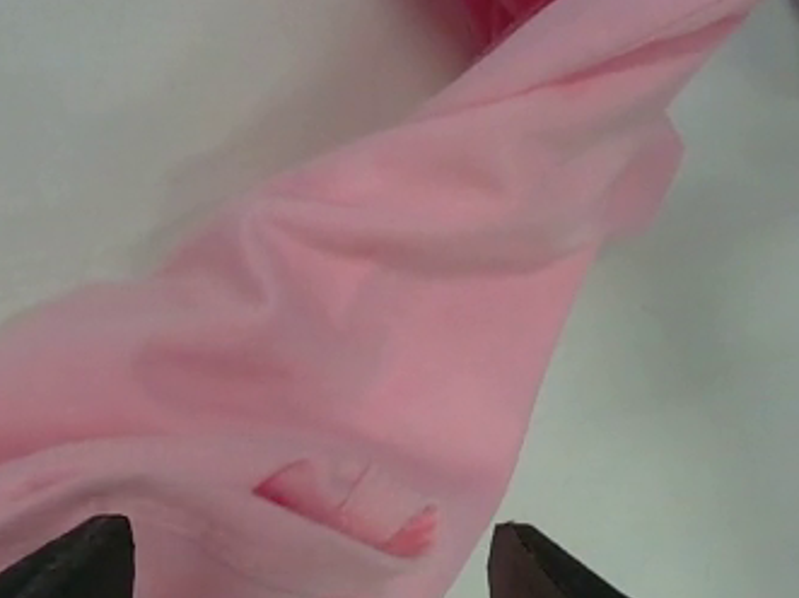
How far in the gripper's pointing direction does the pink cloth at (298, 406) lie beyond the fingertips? about 74 millimetres
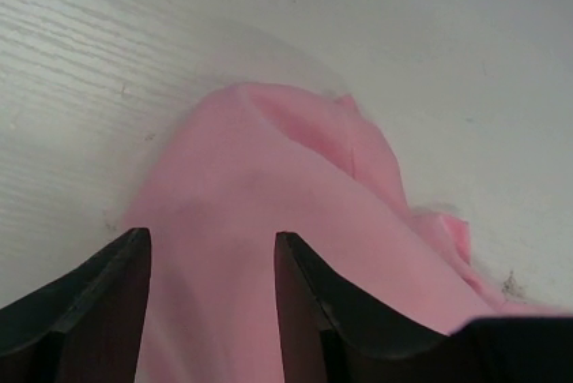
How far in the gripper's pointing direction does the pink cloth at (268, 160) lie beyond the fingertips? about 68 millimetres
